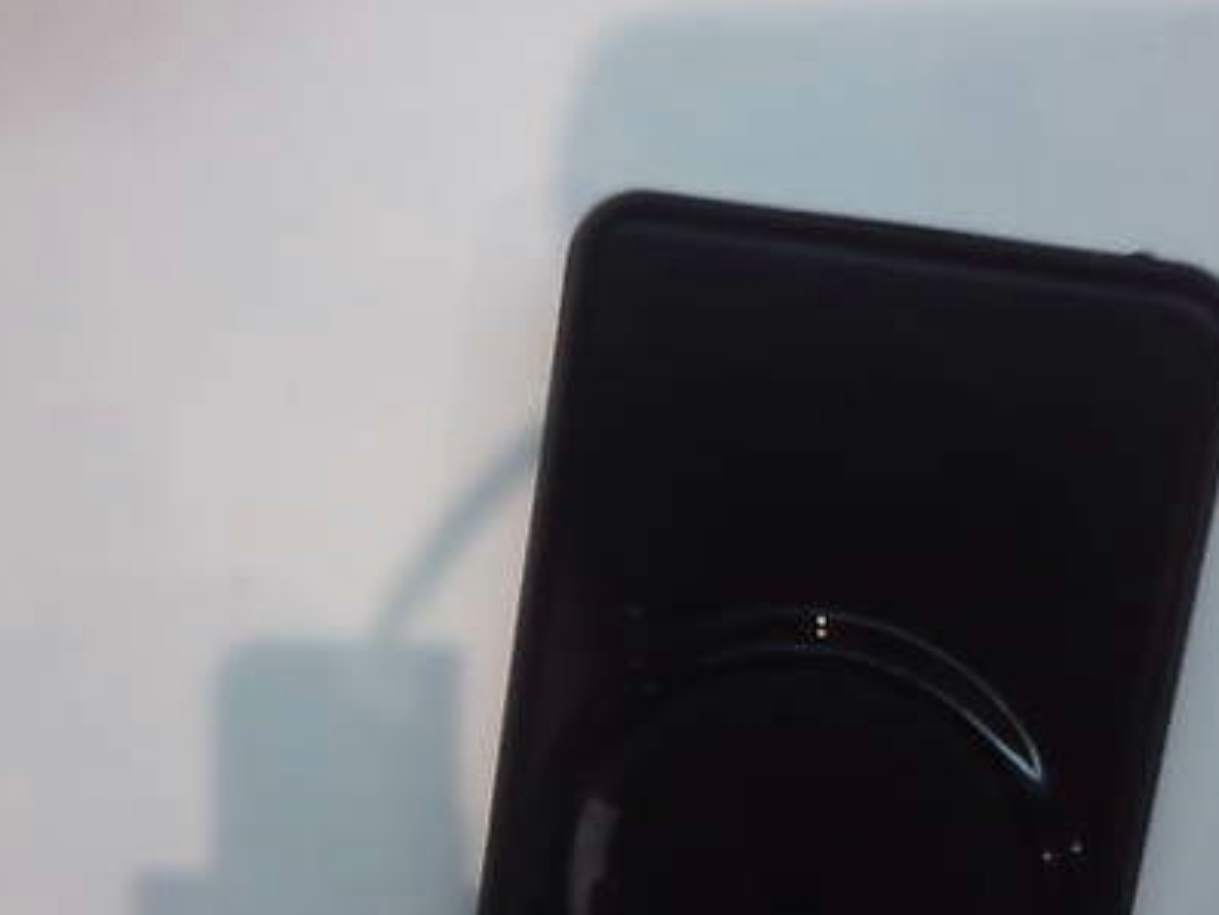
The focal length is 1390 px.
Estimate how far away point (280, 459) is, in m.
0.17
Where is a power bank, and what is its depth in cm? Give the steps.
Pixel: (845, 775)
Endpoints: (496, 781), (1138, 870)
Apparent size = √((1138 − 496)² + (870 − 781)²) = 648 px
True size ≈ 7.1 cm
Depth = focal length × true size / apparent size = 1390 × 7.1 / 648 = 15.2 cm
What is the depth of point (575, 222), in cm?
16.3
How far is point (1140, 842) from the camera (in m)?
0.15
